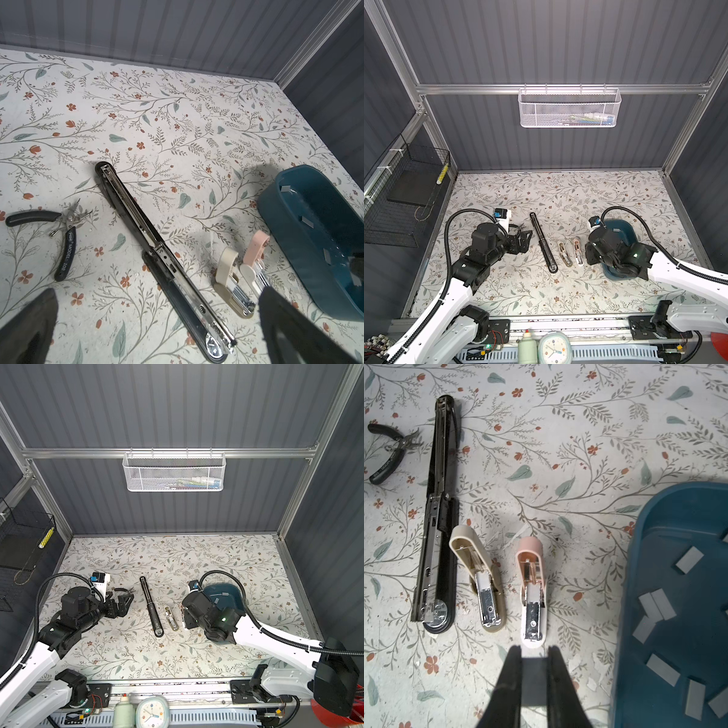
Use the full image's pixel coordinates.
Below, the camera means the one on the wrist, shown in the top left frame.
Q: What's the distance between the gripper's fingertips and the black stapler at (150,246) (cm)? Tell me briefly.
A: It measures 17.6 cm.
